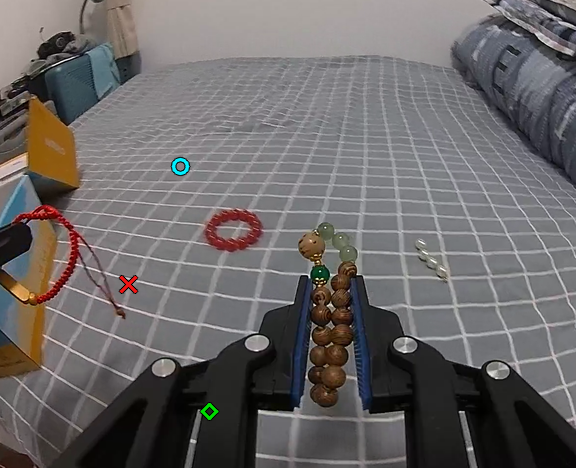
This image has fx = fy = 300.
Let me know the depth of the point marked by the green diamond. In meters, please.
0.056 m
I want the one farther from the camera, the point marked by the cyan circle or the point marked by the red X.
the point marked by the cyan circle
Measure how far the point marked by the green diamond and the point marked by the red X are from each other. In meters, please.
0.307 m
